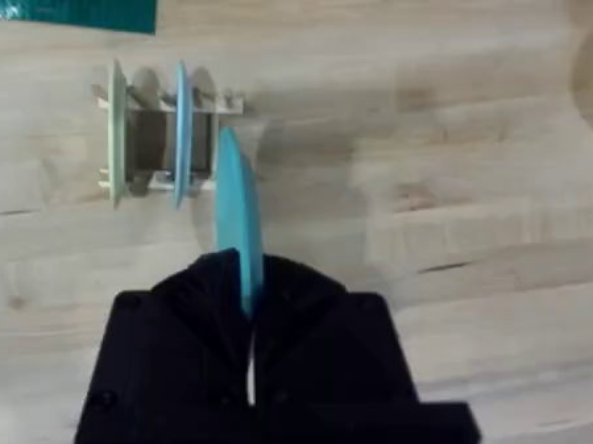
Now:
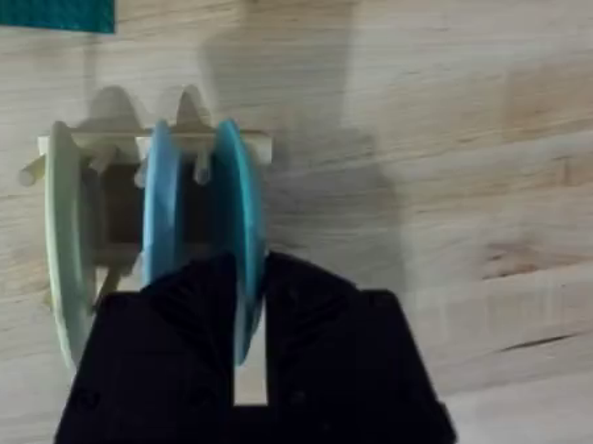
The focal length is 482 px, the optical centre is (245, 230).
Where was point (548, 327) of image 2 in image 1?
[451, 254]
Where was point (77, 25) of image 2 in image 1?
[134, 26]
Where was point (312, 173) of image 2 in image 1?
[274, 127]
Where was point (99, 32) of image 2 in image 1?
[146, 33]
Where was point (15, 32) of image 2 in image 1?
[96, 33]
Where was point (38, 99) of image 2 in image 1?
[104, 73]
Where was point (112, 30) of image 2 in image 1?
[154, 33]
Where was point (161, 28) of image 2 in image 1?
[182, 34]
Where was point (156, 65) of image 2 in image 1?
[177, 55]
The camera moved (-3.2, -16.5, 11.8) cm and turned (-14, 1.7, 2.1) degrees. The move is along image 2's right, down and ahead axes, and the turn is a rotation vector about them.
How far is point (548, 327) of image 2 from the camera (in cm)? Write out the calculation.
In image 1: (451, 254)
Lens distortion: small
Corrected for the turn = (451, 254) rotated by (14, -1.7, -2.1) degrees = (437, 128)
Disparity in y = 128 - 327 = -199 px
Pixels from centre = 128 - 230 = -102 px
Depth = (focal length × move down - pixels from centre × move ahead) / disparity = (482 × (-16.5) - (-102) × 11.8) / (-199) = (-7953 - (-1203.6)) / (-199) = -6749.4 / (-199) = 33.9 cm
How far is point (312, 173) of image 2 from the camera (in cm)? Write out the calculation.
In image 1: (274, 127)
Lens distortion: small
Corrected for the turn = (274, 127) rotated by (14, -1.7, -2.1) degrees = (255, -6)
Disparity in y = -6 - 173 = -179 px
Pixels from centre = -6 - 230 = -236 px
Depth = (focal length × move down - pixels from centre × move ahead) / disparity = (482 × (-16.5) - (-236) × 11.8) / (-179) = (-7953 - (-2784.8)) / (-179) = -5168.2 / (-179) = 28.9 cm
